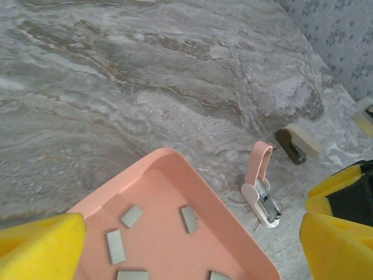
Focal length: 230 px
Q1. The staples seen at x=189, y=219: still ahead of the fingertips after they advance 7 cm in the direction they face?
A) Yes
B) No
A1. A) Yes

